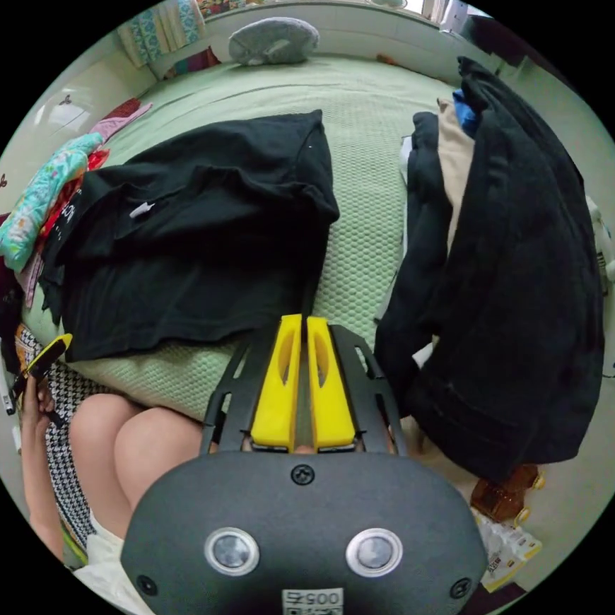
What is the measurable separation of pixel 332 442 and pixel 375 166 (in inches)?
11.96

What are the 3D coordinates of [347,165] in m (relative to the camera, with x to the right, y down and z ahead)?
(0.052, -0.192, 0.226)

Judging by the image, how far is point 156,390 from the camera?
17.7 centimetres

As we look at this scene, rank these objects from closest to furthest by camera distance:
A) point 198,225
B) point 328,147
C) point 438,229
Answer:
point 438,229 < point 198,225 < point 328,147

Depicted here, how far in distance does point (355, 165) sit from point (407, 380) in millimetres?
266

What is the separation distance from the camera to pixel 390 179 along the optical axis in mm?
215

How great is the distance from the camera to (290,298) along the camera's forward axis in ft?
0.604

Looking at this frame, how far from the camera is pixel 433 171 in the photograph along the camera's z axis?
143mm

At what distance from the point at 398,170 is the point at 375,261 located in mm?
153

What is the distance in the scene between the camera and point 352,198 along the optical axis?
0.691ft

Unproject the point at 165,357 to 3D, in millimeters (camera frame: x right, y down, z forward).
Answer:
(-161, 53, 184)

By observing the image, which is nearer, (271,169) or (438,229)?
(438,229)

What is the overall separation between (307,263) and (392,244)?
3.76 inches

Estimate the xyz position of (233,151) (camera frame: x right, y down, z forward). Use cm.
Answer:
(-10.3, -21.9, 21.7)

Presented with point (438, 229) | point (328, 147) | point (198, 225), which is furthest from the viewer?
point (328, 147)

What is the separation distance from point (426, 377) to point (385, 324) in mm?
79

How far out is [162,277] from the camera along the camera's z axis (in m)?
0.203

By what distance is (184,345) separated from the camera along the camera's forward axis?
0.609 ft

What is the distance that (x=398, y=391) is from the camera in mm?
130

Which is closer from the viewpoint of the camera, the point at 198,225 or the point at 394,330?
the point at 394,330

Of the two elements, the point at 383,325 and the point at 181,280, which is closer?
the point at 383,325

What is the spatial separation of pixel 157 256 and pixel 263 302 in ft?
0.546

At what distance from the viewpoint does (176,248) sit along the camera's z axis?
0.205 meters
